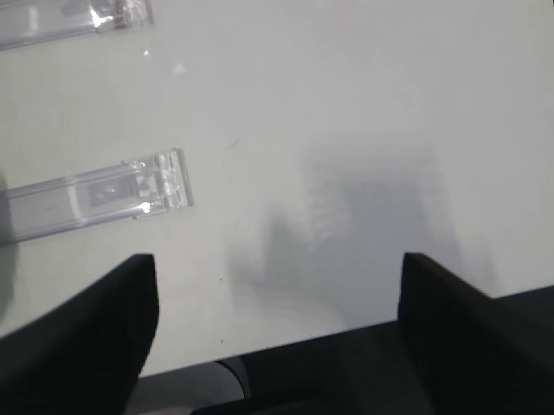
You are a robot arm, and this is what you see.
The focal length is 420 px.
Checking: how far is the point at (308, 233) from my camera right now? Report lengths in m.

I'd say 0.273 m.

How much distance lies between the point at (86, 63) and the point at (159, 226), point to point? Report lengths in m.

It comes to 0.119 m.

From this vantage point, how far off is the point at (62, 341)? Report lengths in m.

Roughly 0.074 m.

Find the depth of the point at (151, 353). Report lengths in m.

Maybe 0.263 m.

what is distance of the point at (86, 63) to the camera
Report lengths in m.

The point at (86, 63) sits about 0.281 m away.

Less than 0.5 m between the lens and the point at (260, 145)? Write 1 for yes and 0 for no.

1

Estimate the true distance between the point at (151, 353) and the point at (206, 68). Report lengths in m.

Around 0.186 m.

